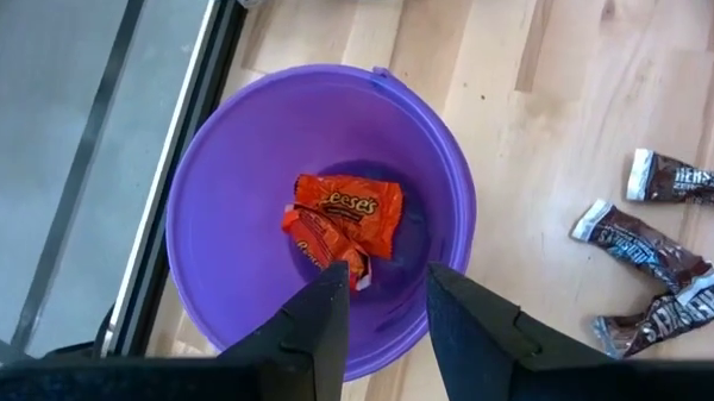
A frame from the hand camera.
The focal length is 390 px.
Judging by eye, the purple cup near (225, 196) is 0.221 m from the camera.
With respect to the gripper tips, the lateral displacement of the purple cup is 0.084 m left.
